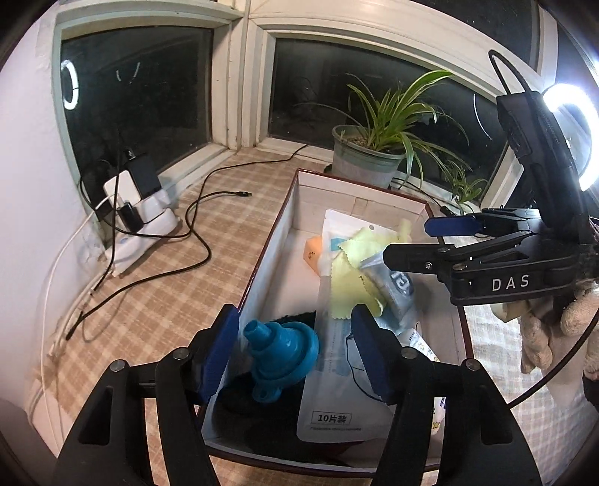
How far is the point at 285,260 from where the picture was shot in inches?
12.02

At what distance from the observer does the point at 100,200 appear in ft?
0.767

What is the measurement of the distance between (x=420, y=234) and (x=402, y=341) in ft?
0.601

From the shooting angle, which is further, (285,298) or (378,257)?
(285,298)

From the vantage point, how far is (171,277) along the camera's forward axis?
26.3 centimetres

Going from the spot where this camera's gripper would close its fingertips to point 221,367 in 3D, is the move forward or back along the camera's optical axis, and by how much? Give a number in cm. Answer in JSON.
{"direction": "back", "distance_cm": 4.8}

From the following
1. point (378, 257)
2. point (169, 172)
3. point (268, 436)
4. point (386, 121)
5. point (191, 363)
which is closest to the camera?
point (191, 363)

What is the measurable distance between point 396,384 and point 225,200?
38.5 centimetres

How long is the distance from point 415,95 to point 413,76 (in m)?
0.163

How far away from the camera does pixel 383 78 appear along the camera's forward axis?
380mm

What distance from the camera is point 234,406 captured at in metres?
0.128

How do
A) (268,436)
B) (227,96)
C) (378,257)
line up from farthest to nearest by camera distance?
(227,96), (378,257), (268,436)

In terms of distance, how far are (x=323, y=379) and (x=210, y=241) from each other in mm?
248

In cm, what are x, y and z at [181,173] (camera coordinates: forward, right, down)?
(40.9, -23.1, -15.2)

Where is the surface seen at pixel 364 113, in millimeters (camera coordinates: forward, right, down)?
(454, 161, -316)

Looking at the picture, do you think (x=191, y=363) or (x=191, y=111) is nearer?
(x=191, y=363)

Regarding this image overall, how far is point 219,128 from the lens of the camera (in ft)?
1.604

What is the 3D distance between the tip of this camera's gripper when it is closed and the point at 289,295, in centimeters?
13.9

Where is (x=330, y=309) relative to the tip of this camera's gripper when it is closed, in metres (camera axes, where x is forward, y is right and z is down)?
(0.055, 0.029, 0.017)

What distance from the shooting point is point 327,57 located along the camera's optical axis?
38.5 cm

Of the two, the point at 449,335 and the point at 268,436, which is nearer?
the point at 268,436

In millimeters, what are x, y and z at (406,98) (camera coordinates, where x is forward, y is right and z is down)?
(289, 184, -249)

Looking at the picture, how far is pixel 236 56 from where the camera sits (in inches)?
14.33

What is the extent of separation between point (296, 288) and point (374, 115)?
13.22 inches

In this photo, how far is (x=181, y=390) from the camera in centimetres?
5.5

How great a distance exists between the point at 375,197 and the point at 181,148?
16.15 inches

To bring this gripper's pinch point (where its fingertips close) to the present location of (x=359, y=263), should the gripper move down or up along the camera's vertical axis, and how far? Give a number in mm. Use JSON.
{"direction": "up", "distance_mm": 21}
